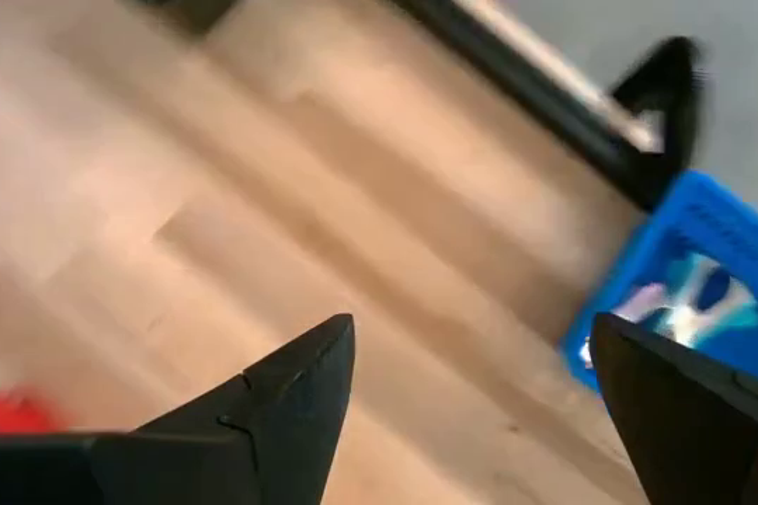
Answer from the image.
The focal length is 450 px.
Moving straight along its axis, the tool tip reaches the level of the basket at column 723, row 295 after 5.3 inches.
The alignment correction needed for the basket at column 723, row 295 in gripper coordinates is 6.0 inches right and 2.2 inches down.
